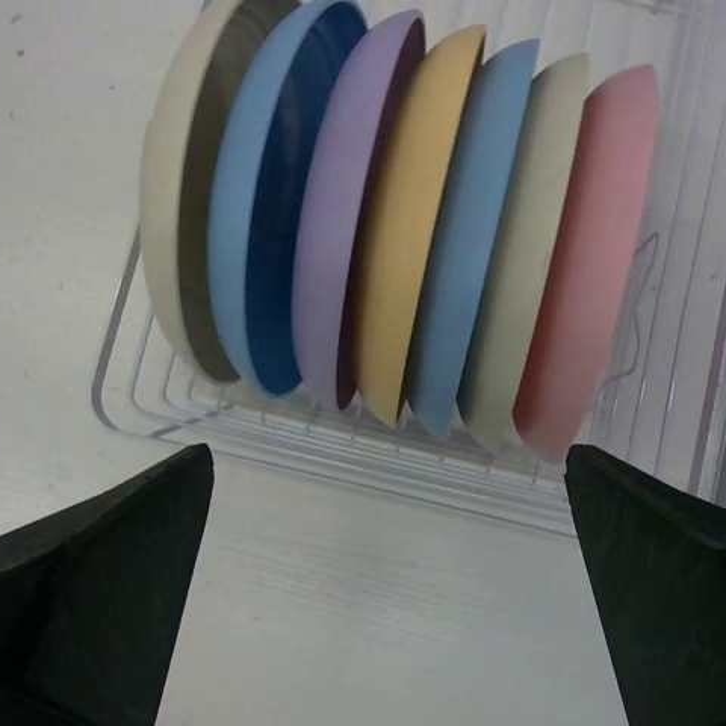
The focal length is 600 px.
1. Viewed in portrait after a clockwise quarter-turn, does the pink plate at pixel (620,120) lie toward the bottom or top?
Bottom
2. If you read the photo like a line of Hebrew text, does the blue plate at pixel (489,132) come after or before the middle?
Before
